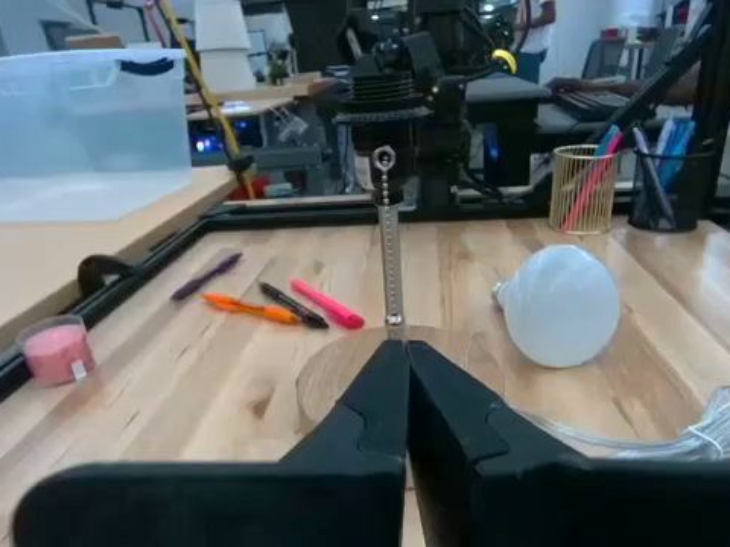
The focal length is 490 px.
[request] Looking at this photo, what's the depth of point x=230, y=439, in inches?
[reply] around 13.6 in
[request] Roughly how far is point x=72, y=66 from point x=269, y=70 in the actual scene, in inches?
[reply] around 74.4 in
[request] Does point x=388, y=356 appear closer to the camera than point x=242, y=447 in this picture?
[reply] yes
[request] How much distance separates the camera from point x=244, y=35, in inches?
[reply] around 89.5 in
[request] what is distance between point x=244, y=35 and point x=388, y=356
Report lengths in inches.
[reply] around 98.9 in
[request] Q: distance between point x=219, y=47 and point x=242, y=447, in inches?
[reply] around 91.4 in
